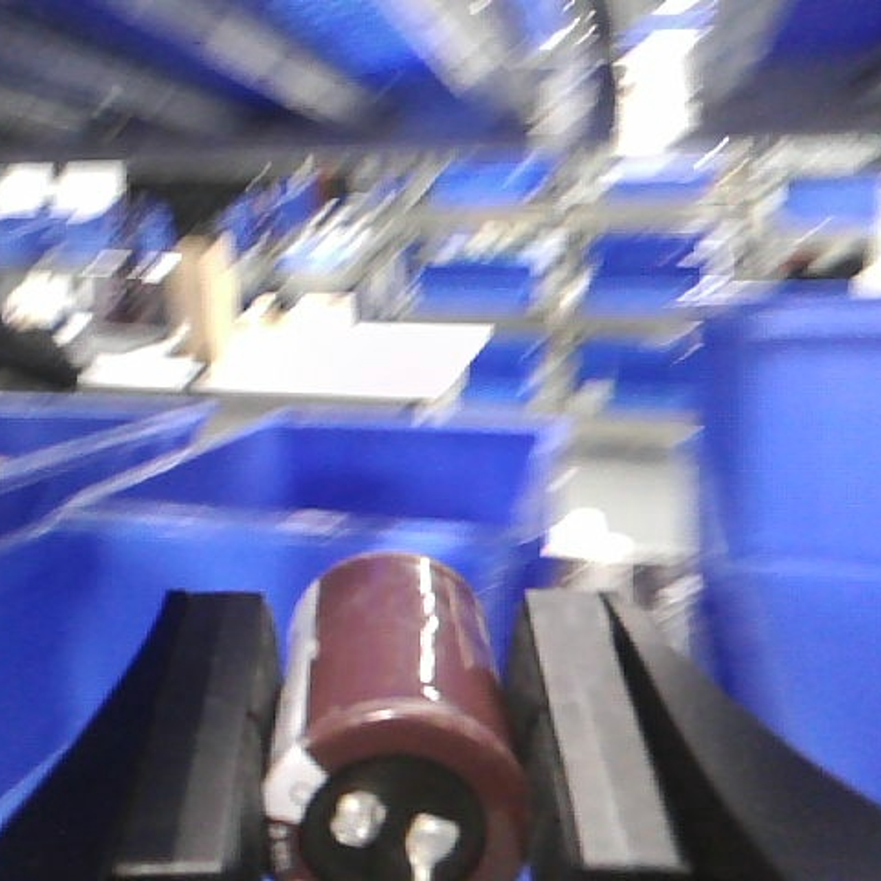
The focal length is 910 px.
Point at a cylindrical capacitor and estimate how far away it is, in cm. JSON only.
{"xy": [397, 780], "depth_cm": 10.0}
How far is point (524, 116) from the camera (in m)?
0.859
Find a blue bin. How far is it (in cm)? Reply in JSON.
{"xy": [854, 659], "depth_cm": 49.3}
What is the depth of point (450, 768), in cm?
10.0
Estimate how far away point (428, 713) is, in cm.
10.1
